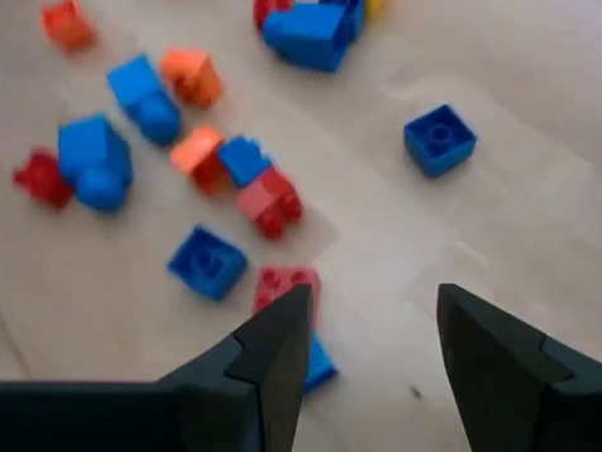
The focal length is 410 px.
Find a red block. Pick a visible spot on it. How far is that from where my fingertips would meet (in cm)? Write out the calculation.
Where the fingertips would meet: pixel (374, 297), depth: about 10.9 cm
Red block: pixel (39, 177), depth: about 26.7 cm
Forward = object depth - fingertip depth = 26.7 - 10.9 = 15.8 cm
Right of the fingertips: about -20.7 cm
Down from the fingertips: about -5.2 cm
Distance = sqrt(forward^2 + right^2 + down^2) = sqrt(15.8^2 + (-20.7)^2 + (-5.2)^2) = 26.6 cm
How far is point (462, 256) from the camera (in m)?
0.235
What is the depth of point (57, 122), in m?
0.313
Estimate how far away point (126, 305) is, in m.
0.245
